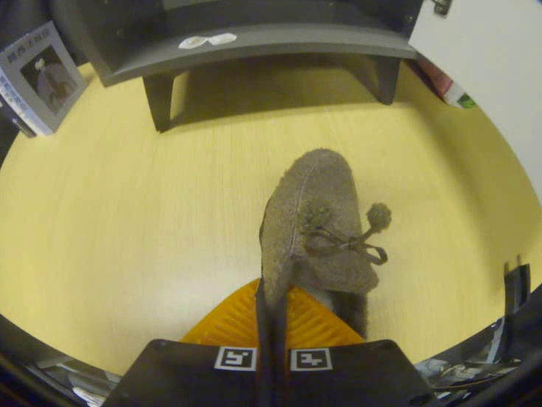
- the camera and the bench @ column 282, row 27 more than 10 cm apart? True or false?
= true
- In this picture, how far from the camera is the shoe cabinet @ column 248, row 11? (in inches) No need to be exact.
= 8
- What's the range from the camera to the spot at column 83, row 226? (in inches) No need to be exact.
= 9
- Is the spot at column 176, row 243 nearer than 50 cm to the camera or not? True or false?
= true
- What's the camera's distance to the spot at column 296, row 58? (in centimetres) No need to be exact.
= 35
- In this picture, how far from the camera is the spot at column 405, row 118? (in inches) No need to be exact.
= 12
